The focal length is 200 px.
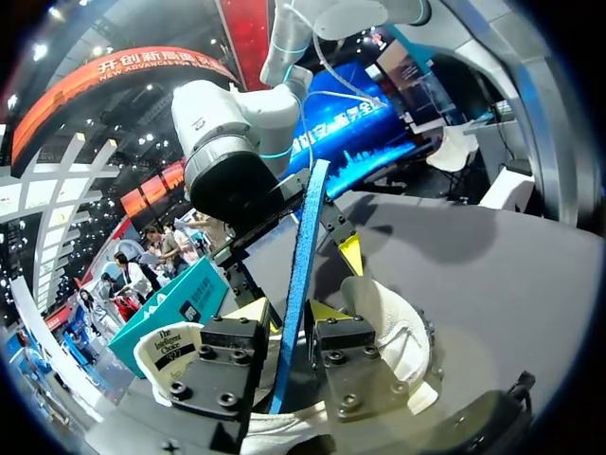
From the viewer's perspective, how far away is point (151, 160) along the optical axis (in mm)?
4863

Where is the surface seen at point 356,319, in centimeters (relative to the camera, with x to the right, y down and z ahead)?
(2.9, 4.4, 8.5)

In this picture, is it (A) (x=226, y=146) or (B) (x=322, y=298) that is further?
(B) (x=322, y=298)

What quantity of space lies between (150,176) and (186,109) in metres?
6.58

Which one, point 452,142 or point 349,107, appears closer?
point 452,142

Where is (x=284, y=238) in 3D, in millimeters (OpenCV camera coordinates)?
(-49, 48, 828)

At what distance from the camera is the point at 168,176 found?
521.4 centimetres

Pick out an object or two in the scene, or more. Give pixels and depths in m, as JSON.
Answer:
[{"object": "insole", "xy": [301, 275], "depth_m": 0.092}]

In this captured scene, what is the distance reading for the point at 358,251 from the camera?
0.16m

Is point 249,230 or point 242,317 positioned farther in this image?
point 249,230

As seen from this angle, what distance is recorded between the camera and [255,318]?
0.284ft

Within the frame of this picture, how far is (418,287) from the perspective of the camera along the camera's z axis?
21.1 cm

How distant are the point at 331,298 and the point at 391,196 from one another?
0.37 m

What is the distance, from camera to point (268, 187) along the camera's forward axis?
0.582 feet

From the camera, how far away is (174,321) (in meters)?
0.34

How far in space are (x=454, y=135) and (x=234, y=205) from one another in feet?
6.64

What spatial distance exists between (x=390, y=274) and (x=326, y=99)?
2.26m

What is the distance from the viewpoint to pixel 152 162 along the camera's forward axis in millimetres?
4906
